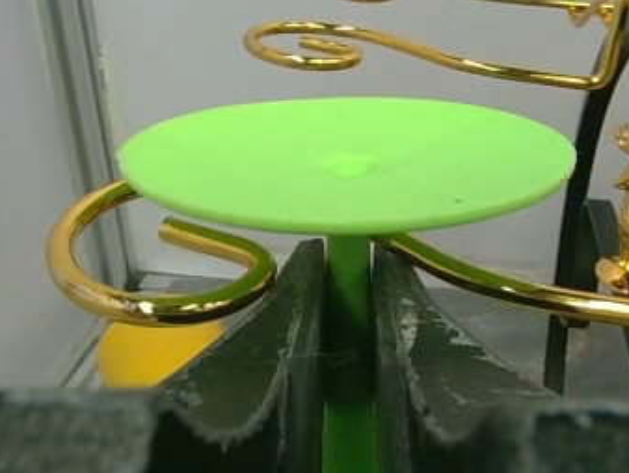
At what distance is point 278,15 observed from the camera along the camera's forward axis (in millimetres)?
554

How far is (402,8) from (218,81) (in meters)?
0.163

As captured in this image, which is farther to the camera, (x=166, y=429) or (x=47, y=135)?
(x=47, y=135)

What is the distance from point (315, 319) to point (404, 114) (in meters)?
0.055

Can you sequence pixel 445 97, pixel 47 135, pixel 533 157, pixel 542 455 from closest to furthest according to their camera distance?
pixel 542 455, pixel 533 157, pixel 445 97, pixel 47 135

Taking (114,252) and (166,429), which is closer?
(166,429)

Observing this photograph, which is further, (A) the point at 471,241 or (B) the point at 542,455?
(A) the point at 471,241

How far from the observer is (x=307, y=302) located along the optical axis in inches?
4.35

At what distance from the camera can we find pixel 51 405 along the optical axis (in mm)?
36

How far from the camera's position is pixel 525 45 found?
517mm

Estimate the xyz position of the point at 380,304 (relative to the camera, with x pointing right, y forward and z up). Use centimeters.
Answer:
(1.0, 11.0, -1.0)

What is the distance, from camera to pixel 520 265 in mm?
599

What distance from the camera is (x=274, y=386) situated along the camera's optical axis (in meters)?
0.079

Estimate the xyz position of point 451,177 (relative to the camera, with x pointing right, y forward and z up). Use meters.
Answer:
(0.022, 0.115, 0.009)

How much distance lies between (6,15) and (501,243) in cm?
41.9

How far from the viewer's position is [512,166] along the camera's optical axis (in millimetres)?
116

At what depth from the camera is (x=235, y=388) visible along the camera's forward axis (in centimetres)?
8.1

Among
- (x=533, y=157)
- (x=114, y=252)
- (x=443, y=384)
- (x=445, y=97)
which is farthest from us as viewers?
(x=114, y=252)

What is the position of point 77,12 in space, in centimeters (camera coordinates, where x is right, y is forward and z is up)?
(-18.8, 57.4, 17.9)

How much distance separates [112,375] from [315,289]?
342mm

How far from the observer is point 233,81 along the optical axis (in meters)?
0.588

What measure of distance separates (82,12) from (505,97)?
0.342 m
